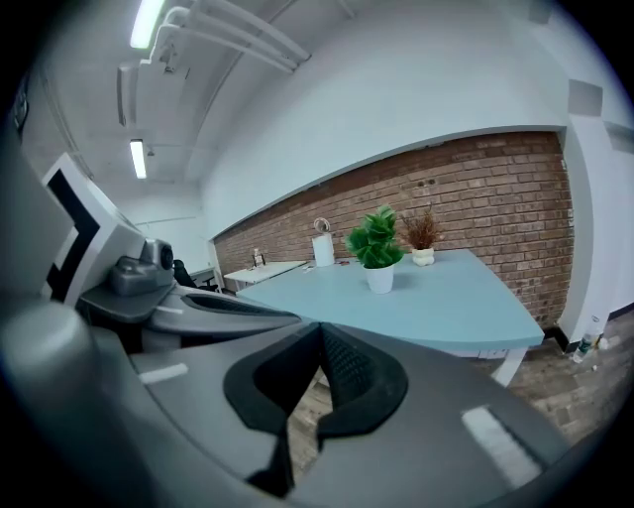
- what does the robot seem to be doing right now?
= the gripper is empty and facing a table with potted plants, maybe about to reach for something, but the exact task isn't clear.
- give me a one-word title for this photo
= workspace
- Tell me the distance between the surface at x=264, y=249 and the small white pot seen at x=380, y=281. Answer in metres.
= 1.73
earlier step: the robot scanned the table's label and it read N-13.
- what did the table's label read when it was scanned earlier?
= it read N-13
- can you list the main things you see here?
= a gray gripper, a light blue table, two potted plants, a white cylindrical object, a brick wall section and ceiling lights.
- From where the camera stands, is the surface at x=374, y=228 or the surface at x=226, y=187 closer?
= surface at x=374, y=228
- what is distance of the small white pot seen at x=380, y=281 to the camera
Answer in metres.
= 0.46
